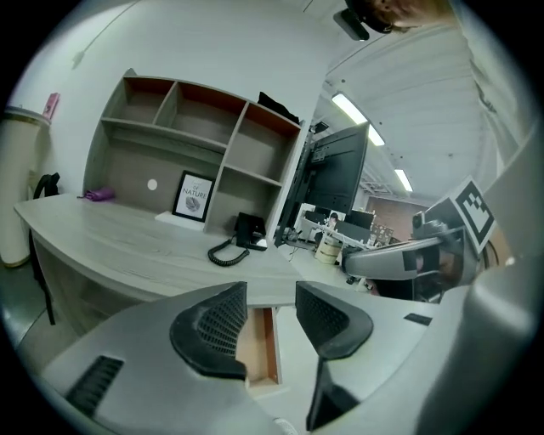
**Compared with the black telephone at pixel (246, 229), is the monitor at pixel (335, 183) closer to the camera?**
No.

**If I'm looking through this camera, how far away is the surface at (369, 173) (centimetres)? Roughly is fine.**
304 cm.

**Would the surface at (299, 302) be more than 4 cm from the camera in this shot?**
Yes.

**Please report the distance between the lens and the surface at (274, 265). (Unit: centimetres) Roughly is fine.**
40 cm.

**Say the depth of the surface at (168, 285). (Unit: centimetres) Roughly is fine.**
18 cm.

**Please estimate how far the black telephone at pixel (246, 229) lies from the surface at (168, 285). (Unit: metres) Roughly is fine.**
0.35 m.

